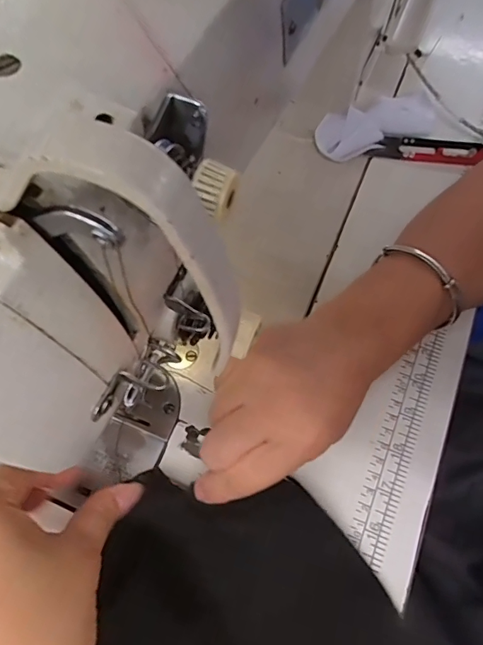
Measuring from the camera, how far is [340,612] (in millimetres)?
260

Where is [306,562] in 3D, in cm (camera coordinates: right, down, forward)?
(3.9, 14.3, 27.1)

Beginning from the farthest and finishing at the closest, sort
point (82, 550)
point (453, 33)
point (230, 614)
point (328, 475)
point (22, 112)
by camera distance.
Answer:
1. point (453, 33)
2. point (328, 475)
3. point (230, 614)
4. point (82, 550)
5. point (22, 112)

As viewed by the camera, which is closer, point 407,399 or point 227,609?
point 227,609

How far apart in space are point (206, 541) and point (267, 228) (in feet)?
0.753

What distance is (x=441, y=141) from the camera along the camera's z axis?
1.271ft

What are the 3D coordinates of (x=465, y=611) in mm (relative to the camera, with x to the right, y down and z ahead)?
(171, 220, 347)

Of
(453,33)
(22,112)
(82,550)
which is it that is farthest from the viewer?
(453,33)

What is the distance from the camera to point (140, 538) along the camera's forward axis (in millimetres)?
259

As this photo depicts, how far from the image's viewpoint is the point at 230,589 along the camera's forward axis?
0.858 ft

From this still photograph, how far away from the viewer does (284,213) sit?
369 mm

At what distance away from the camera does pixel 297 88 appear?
344 mm

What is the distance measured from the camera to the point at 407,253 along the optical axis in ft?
0.942

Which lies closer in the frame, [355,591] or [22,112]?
[22,112]

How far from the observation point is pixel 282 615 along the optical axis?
0.845 feet

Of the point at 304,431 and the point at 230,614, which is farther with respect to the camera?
the point at 230,614

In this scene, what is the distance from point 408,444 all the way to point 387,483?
3.0cm

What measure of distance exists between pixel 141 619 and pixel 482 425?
37.7 cm

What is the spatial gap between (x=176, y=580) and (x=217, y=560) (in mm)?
25

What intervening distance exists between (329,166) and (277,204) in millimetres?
58

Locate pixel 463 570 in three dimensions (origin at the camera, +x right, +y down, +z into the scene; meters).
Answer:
(0.194, 0.216, 0.397)

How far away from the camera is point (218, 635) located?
0.248 metres

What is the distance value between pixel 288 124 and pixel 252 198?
7.1cm
